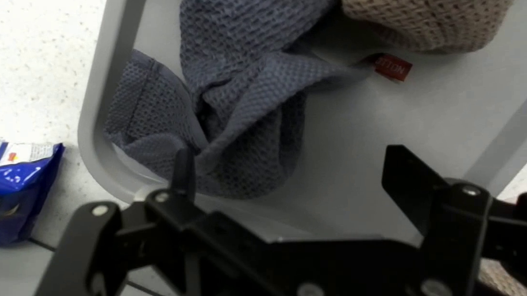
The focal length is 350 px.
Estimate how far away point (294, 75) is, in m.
0.158
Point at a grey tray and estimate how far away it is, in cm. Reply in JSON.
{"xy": [454, 112], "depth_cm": 24.9}
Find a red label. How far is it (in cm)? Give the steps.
Pixel: (392, 67)
Endpoints: (376, 60), (407, 74)
Size in the image = √((407 − 376)² + (74 − 60)²) = 34 px
Physical size ≈ 2.3 cm
Depth = focal length × physical size ÷ size in the image = 350 × 2.3 ÷ 34 = 23.7 cm
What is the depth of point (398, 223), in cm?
29.2
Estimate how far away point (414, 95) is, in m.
0.246
